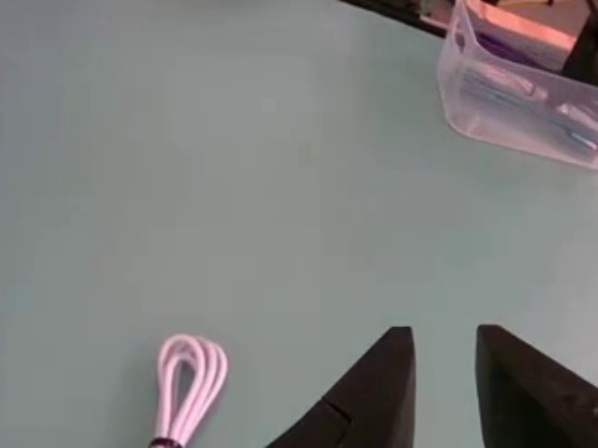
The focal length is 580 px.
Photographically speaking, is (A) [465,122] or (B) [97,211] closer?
(B) [97,211]

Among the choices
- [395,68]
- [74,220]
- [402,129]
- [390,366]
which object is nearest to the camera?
[390,366]

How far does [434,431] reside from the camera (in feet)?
0.967

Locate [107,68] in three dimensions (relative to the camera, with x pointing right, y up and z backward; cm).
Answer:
(-13.7, 11.4, -46.3)

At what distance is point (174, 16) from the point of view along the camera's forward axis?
1.779 feet

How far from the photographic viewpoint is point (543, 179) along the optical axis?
1.615ft

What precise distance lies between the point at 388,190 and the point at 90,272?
21.1 centimetres

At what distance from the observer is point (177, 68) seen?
0.484m

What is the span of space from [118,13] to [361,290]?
13.03 inches

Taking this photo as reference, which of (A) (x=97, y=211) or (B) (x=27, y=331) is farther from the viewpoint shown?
(A) (x=97, y=211)

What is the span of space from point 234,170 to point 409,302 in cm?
15.0

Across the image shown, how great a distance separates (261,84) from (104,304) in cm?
24.8

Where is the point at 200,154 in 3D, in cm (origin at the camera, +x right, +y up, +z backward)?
(-6.4, 4.7, -41.5)

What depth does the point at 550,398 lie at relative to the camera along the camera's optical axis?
0.229ft

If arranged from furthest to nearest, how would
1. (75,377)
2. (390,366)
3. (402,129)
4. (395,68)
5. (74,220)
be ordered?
(395,68) → (402,129) → (74,220) → (75,377) → (390,366)

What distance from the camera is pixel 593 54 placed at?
46.3 cm

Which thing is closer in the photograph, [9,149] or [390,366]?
[390,366]

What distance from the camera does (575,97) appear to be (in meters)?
0.485

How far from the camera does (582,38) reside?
1.572 feet

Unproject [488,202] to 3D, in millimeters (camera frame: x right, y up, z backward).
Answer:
(152, 18, -450)

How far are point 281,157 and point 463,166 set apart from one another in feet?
0.514

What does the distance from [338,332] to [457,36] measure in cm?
32.9

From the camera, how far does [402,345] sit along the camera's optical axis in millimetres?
93
